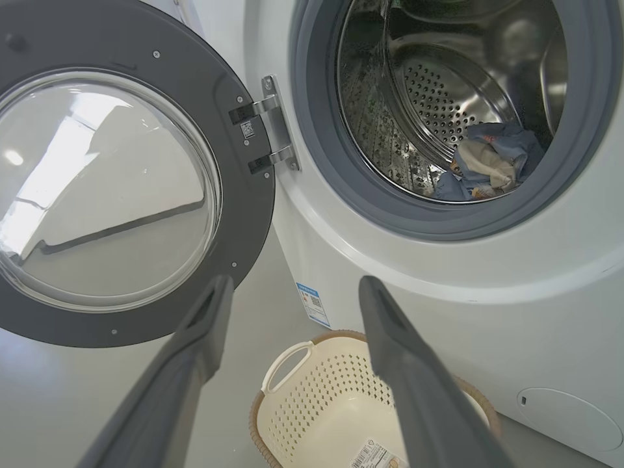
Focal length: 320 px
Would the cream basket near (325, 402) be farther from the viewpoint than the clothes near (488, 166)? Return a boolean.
true

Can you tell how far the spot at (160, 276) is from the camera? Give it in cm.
Roughly 40.7cm from the viewpoint.

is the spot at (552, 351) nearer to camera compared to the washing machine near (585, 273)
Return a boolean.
false

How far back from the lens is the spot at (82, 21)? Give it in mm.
I'd estimate 293mm.

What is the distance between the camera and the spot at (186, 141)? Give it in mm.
Close to 375mm.

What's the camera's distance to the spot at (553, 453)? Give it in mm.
Approximately 392mm.

